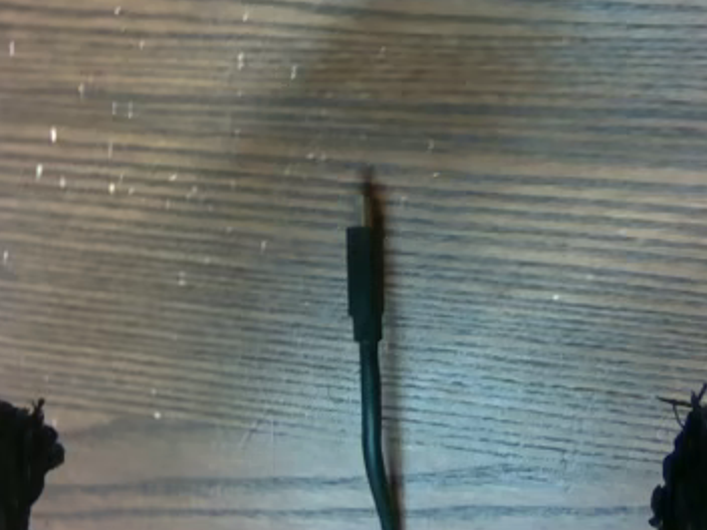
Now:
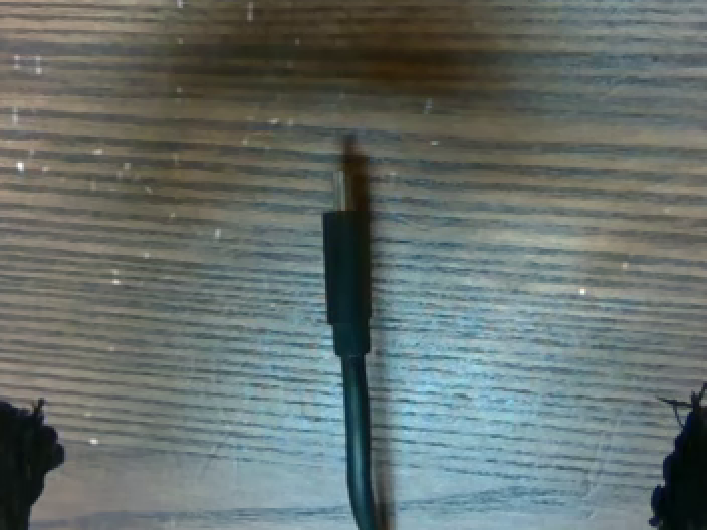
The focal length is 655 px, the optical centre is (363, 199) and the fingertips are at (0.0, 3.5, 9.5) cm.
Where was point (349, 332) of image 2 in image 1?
[364, 325]
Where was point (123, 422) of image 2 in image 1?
[181, 400]
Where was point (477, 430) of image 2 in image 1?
[471, 413]
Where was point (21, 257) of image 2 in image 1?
[107, 261]
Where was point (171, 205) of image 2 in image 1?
[228, 221]
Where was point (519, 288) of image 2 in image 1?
[504, 293]
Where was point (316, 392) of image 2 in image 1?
[339, 377]
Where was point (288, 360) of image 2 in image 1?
[317, 350]
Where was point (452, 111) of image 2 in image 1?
[450, 150]
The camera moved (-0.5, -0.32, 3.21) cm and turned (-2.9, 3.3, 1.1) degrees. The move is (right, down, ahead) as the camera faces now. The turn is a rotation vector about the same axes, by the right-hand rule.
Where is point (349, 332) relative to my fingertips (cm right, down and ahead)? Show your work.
Same point in image 1: (364, 325)
Lens distortion: small
Corrected for the turn = (364, 325) rotated by (2.9, -3.3, -1.1) degrees = (328, 291)
Shift in y = 291 - 332 = -41 px
Pixels from centre = 291 - 199 = 92 px
Depth = (focal length * move down - pixels from centre * move ahead) / shift = (655 * (-0.32) - 92 * 3.21) / (-41) = (-209.6 - 295.32) / (-41) = -504.92 / (-41) = 12.3 cm
Right of the camera = (x - centre x) * depth / focal length = (349 - 363) * 12.3 / 655 = -0.3 cm
Down from the camera = (y - centre y) * depth / focal length = (332 - 199) * 12.3 / 655 = 2.5 cm
From the fingertips = (right, down, depth) - fingertips = (-0.3, 2.5, 12.3) - (0.0, 3.5, 9.5) = (-0.3, -1.0, 2.8) cm
Between the fingers? no
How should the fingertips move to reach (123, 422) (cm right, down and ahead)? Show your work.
Same point in image 1: (181, 400)
Lens distortion: small
Corrected for the turn = (181, 400) rotated by (2.9, -3.3, -1.1) degrees = (146, 371)
Shift in y = 371 - 422 = -51 px
Pixels from centre = 371 - 199 = 172 px
Depth = (focal length * move down - pixels from centre * move ahead) / shift = (655 * (-0.32) - 172 * 3.21) / (-51) = (-209.6 - 552.12) / (-51) = -761.72 / (-51) = 14.9 cm
Right of the camera = (x - centre x) * depth / focal length = (123 - 363) * 14.9 / 655 = -5.5 cm
Down from the camera = (y - centre y) * depth / focal length = (422 - 199) * 14.9 / 655 = 5.1 cm
From the fingertips = (right, down, depth) - fingertips = (-5.5, 5.1, 14.9) - (0.0, 3.5, 9.5) = (-5.5, 1.6, 5.4) cm
Between the fingers? no
